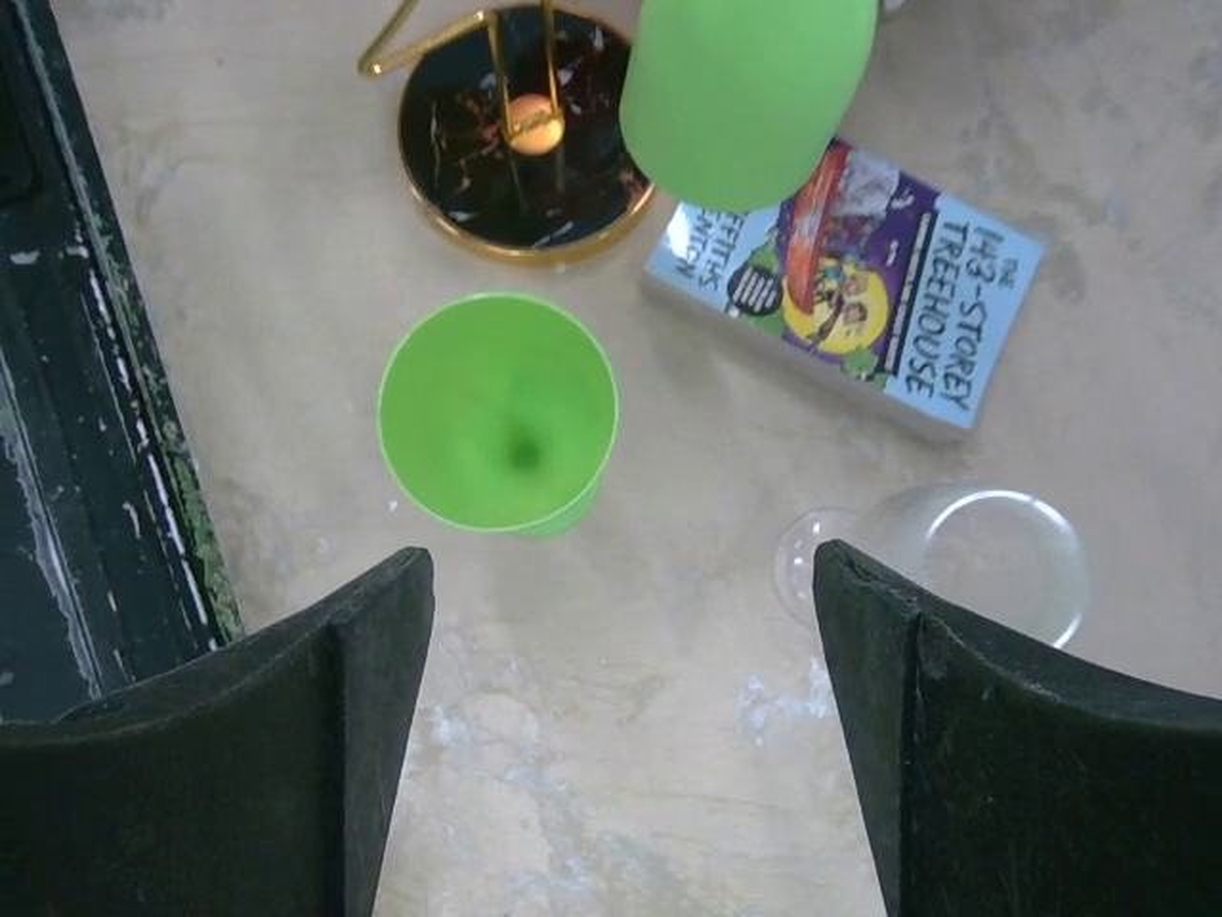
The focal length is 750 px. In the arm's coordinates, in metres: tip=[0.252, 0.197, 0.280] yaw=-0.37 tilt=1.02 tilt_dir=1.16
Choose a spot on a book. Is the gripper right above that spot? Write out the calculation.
Book: pixel (875, 281)
Where the gripper would land: (597, 560)
Offset right in the picture ≈ 0.157 m
Offset up in the picture ≈ 0.154 m
Picture right, in the arm's axes = (cos(yaw), sin(yaw)) = (cos(-0.37), sin(-0.37)) = (0.932, -0.362)
Picture up, in the arm's axes = (-sin(yaw), cos(yaw)) = (0.362, 0.932)
Move = offset right × picture right + offset up × picture up = 0.157 × (0.932, -0.362) + 0.154 × (0.362, 0.932) = (0.202, 0.087) m
Target = tip + move = (0.252, 0.197) + (0.202, 0.087) = (0.454, 0.284) m
Distance to move = √(0.202² + 0.087²) = 0.220 m
Lined up (within 0.02 m)? 0.220 ≥ 0.02, so no
